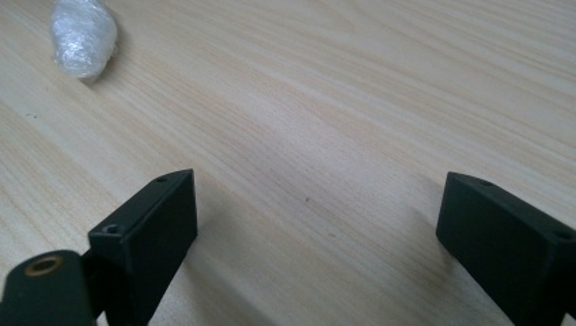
Question: which one closer to camera, the spot at [497, 156] or the spot at [178, 285]?
Answer: the spot at [178, 285]

Question: The spot at [511, 110] is it farther from camera than the spot at [340, 300]?
Answer: yes

